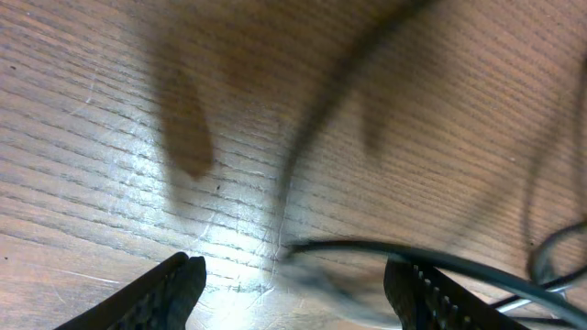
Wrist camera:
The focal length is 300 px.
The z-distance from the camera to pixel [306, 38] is 0.10 meters.
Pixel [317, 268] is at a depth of 0.14 meters.
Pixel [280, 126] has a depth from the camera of 0.12 meters.
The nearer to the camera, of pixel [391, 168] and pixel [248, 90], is pixel [248, 90].
